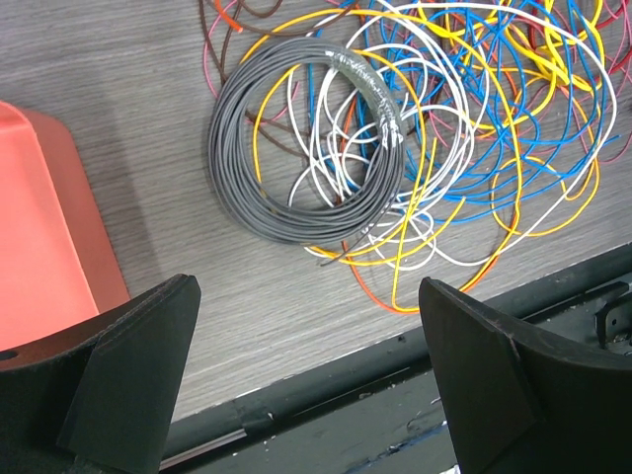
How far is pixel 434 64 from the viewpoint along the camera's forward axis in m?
0.250

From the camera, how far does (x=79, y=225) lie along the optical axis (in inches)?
6.89

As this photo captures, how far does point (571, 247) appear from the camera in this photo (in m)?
0.336

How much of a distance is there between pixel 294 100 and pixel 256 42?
38mm

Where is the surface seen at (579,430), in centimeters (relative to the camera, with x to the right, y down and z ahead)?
(4.2, 3.1, 6.2)

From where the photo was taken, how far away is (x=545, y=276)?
1.094ft

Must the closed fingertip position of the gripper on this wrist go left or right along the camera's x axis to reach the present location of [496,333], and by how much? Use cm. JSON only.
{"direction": "right", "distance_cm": 4.5}

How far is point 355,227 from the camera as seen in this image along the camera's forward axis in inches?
9.72

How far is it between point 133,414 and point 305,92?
19.7 centimetres

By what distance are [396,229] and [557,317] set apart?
20.8 centimetres

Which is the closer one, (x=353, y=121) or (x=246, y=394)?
(x=353, y=121)

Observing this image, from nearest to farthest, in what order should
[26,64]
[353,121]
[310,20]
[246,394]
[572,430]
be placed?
[572,430], [26,64], [310,20], [353,121], [246,394]

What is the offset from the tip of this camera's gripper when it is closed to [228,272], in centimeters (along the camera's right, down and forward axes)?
(-5.3, 0.3, 9.6)

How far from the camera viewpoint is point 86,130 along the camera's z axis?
205mm

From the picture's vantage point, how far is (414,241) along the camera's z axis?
284mm

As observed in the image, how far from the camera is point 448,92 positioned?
263 millimetres

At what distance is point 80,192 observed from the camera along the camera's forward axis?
190mm

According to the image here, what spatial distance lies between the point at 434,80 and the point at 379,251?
12.0cm

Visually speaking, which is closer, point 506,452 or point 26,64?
point 506,452

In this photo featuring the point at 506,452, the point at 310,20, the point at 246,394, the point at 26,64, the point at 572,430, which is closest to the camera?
the point at 572,430

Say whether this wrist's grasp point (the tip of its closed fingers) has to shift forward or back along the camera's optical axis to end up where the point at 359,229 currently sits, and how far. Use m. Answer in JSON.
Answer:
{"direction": "forward", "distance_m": 0.099}

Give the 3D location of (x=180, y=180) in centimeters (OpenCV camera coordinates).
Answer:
(-8.0, -3.4, 22.5)

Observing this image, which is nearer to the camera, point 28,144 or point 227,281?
point 28,144

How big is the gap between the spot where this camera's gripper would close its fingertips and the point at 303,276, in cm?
11.4

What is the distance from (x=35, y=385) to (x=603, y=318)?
438 millimetres

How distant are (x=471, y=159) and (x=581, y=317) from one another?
0.670 feet

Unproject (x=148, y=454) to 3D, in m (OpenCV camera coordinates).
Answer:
(-0.046, 0.059, 0.105)
